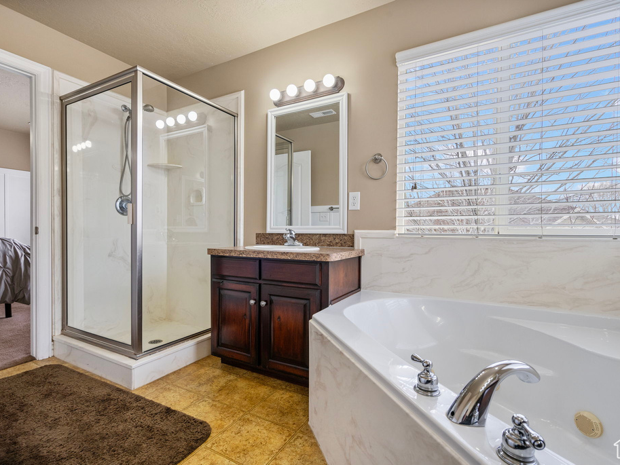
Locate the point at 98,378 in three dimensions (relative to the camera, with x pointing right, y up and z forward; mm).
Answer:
(-1303, -897, 2012)

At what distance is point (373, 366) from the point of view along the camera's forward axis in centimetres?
99

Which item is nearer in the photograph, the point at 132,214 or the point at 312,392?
the point at 312,392

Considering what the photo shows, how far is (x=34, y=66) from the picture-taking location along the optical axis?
2.25m

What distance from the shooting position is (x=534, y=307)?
5.83 feet

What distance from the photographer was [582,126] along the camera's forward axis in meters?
1.71

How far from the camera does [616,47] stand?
5.43 feet

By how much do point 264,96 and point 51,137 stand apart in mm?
1568

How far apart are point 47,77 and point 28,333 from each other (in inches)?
82.8

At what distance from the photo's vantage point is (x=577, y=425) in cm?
127

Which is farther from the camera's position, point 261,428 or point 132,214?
point 132,214

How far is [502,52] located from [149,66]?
2775mm

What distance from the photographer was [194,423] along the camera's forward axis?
5.13 ft

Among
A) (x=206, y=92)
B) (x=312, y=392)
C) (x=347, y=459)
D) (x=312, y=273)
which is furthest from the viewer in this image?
(x=206, y=92)

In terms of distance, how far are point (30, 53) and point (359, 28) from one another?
7.46ft

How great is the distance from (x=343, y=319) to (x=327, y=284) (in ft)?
1.14

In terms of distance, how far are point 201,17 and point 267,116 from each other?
0.79 metres

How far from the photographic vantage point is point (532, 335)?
1527mm

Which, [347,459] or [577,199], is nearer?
[347,459]

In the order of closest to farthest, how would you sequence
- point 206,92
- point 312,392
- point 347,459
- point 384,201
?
point 347,459 → point 312,392 → point 384,201 → point 206,92

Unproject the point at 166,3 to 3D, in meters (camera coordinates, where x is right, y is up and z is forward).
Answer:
(-0.94, 1.49, 2.15)

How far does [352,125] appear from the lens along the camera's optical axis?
2.31 metres

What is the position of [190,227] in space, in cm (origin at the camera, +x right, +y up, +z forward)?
(-91, 4, 251)
